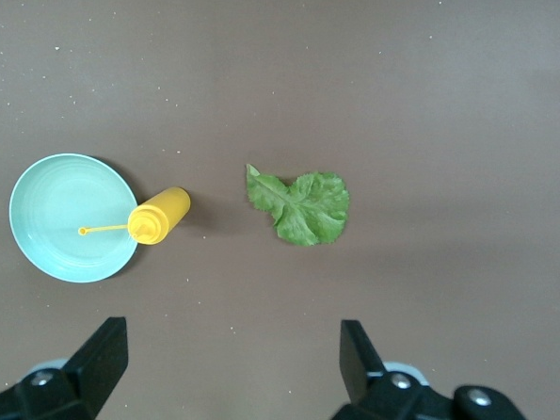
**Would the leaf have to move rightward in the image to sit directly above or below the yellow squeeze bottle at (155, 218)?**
no

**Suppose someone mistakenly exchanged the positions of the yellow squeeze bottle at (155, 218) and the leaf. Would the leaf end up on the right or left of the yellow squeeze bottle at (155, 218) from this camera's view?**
left

